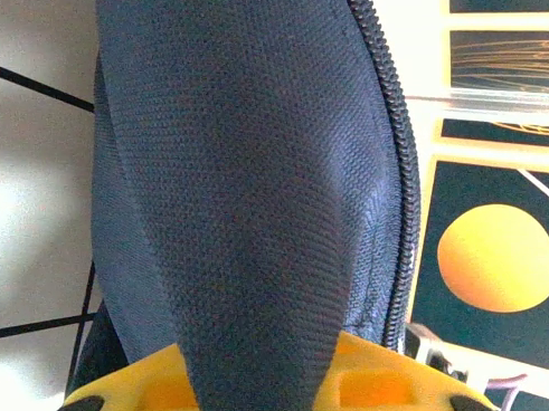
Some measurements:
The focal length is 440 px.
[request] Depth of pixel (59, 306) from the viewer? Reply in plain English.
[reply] It's about 19.8 centimeters away.
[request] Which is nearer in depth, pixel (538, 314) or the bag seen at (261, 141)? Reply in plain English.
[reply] Pretty sure it's the bag seen at (261, 141).
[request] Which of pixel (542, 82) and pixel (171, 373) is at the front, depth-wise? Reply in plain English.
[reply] Pixel (171, 373) is nearer the lens.
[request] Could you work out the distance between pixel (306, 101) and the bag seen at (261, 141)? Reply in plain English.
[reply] 1.4 centimeters or so.
